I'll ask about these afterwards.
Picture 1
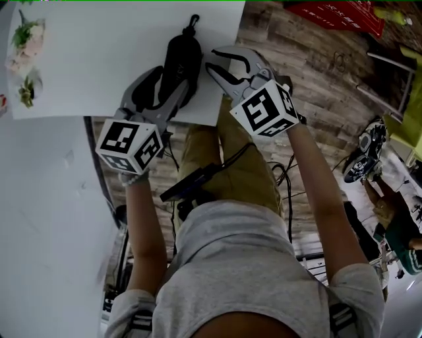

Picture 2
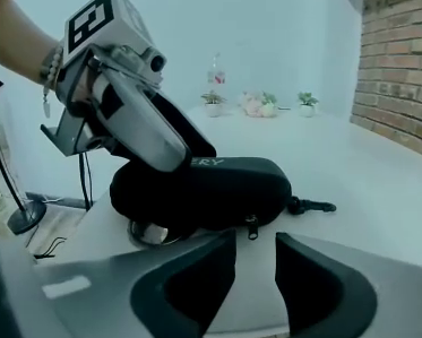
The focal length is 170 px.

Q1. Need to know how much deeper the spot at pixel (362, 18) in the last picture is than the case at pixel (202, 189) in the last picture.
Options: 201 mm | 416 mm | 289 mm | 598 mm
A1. 289 mm

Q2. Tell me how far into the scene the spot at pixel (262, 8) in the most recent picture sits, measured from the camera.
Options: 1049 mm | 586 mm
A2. 586 mm

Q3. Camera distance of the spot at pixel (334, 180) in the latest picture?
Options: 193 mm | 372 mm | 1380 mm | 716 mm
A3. 193 mm

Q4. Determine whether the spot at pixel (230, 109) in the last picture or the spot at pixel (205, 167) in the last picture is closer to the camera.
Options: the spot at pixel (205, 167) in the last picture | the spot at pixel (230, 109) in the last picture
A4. the spot at pixel (205, 167) in the last picture

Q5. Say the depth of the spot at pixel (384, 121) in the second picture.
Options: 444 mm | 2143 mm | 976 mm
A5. 444 mm

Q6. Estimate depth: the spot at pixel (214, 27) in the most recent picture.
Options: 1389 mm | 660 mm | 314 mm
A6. 660 mm

